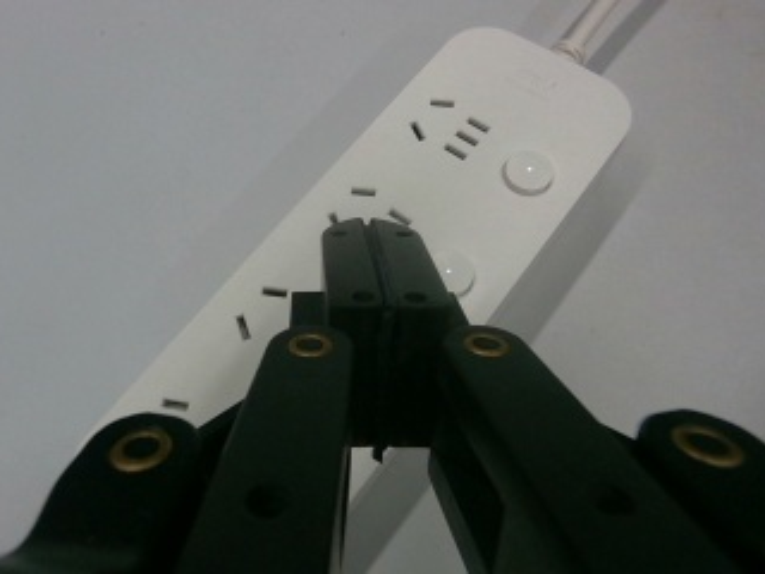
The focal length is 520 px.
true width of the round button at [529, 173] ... 0.6 inches.
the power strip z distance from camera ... 6.4 inches.
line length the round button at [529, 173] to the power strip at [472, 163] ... 0.7 inches.
